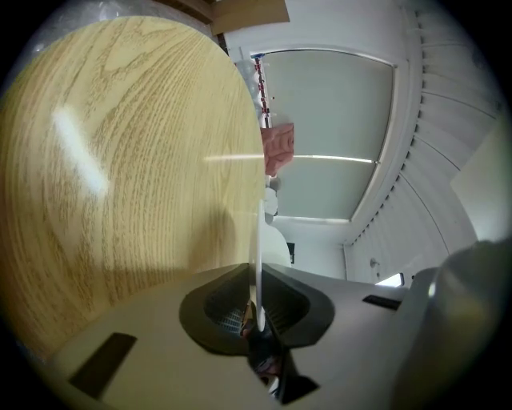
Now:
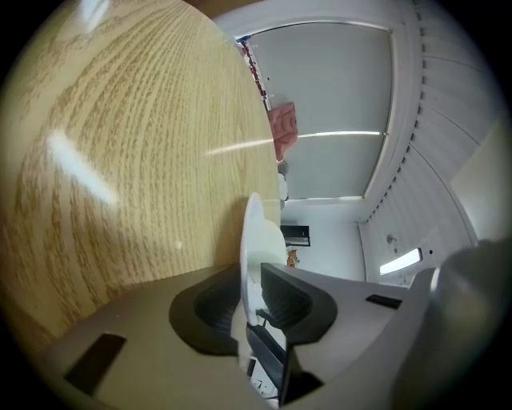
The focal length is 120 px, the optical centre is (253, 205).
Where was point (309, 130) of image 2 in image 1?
[305, 151]
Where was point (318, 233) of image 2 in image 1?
[303, 251]
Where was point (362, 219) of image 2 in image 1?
[347, 242]
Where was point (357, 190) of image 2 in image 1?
[344, 214]
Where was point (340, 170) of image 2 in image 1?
[330, 193]
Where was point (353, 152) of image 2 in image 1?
[344, 177]
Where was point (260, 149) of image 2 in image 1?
[246, 163]
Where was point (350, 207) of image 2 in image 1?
[337, 229]
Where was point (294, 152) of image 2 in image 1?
[287, 170]
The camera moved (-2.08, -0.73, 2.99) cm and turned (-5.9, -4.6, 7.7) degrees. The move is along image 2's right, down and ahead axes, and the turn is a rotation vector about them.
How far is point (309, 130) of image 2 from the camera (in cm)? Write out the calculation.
Match in image 1: (305, 151)
Lens distortion: too large to triangulate
Estimated depth ≈ 166.4 cm
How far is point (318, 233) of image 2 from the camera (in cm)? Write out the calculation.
Match in image 1: (303, 251)
Lens distortion: too large to triangulate
Estimated depth ≈ 308.4 cm
